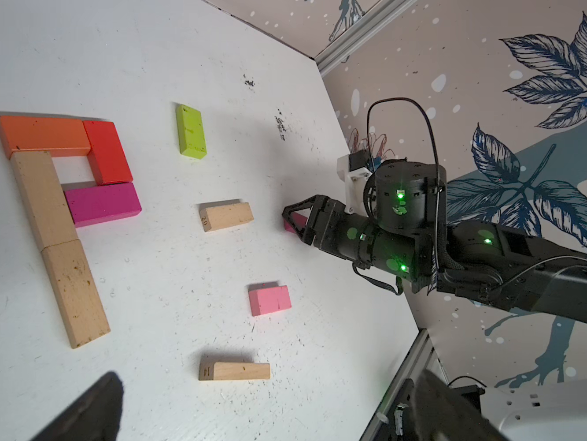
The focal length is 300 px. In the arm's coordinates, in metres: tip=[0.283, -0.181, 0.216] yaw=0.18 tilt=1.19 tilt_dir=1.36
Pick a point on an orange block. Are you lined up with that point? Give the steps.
Orange block: at (28, 133)
Spot straight below the gripper: (72, 401)
Gap right in the image ≈ -0.094 m
Gap up in the image ≈ 0.174 m
Image right, in the arm's axes = (cos(yaw), sin(yaw)) = (cos(0.18), sin(0.18)) = (0.984, 0.179)
Image up, in the arm's axes = (-sin(yaw), cos(yaw)) = (-0.179, 0.984)
Move = gap right · image right + gap up · image up = -0.094 · (0.984, 0.179) + 0.174 · (-0.179, 0.984) = (-0.124, 0.154) m
Goal = tip + move = (0.283, -0.181) + (-0.124, 0.154) = (0.159, -0.027) m
Distance to move = √((-0.124)² + 0.154²) = 0.198 m
Lined up (within 0.02 m)? 0.198 ≥ 0.02, so no
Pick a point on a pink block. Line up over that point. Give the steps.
Pink block: at (105, 203)
Spot straight below the gripper: (72, 401)
Gap right in the image ≈ -0.025 m (as if seen from straight overhead; perspective puts the point's pixel right of the landing spot)
Gap up in the image ≈ 0.144 m
Image right, in the arm's axes = (cos(yaw), sin(yaw)) = (cos(0.18), sin(0.18)) = (0.984, 0.179)
Image up, in the arm's axes = (-sin(yaw), cos(yaw)) = (-0.179, 0.984)
Move = gap right · image right + gap up · image up = -0.025 · (0.984, 0.179) + 0.144 · (-0.179, 0.984) = (-0.050, 0.137) m
Goal = tip + move = (0.283, -0.181) + (-0.050, 0.137) = (0.233, -0.044) m
Distance to move = √((-0.050)² + 0.137²) = 0.146 m
Already lined up (within 0.02 m)? 0.146 ≥ 0.02, so no
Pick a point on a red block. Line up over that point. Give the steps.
Red block: at (108, 162)
Spot straight below the gripper: (72, 401)
Gap right in the image ≈ -0.033 m (as if seen from straight overhead; perspective puts the point's pixel right of the landing spot)
Gap up in the image ≈ 0.182 m
Image right, in the arm's axes = (cos(yaw), sin(yaw)) = (cos(0.18), sin(0.18)) = (0.984, 0.179)
Image up, in the arm's axes = (-sin(yaw), cos(yaw)) = (-0.179, 0.984)
Move = gap right · image right + gap up · image up = -0.033 · (0.984, 0.179) + 0.182 · (-0.179, 0.984) = (-0.065, 0.173) m
Goal = tip + move = (0.283, -0.181) + (-0.065, 0.173) = (0.218, -0.008) m
Distance to move = √((-0.065)² + 0.173²) = 0.185 m
Already lined up (within 0.02 m)? 0.185 ≥ 0.02, so no
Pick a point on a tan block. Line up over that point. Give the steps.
Tan block: at (79, 300)
Spot straight below the gripper: (72, 401)
Gap right in the image ≈ -0.020 m (as if seen from straight overhead; perspective puts the point's pixel right of the landing spot)
Gap up in the image ≈ 0.063 m
Image right, in the arm's axes = (cos(yaw), sin(yaw)) = (cos(0.18), sin(0.18)) = (0.984, 0.179)
Image up, in the arm's axes = (-sin(yaw), cos(yaw)) = (-0.179, 0.984)
Move = gap right · image right + gap up · image up = -0.020 · (0.984, 0.179) + 0.063 · (-0.179, 0.984) = (-0.031, 0.058) m
Goal = tip + move = (0.283, -0.181) + (-0.031, 0.058) = (0.252, -0.123) m
Distance to move = √((-0.031)² + 0.058²) = 0.066 m
Already lined up (within 0.02 m)? 0.066 ≥ 0.02, so no
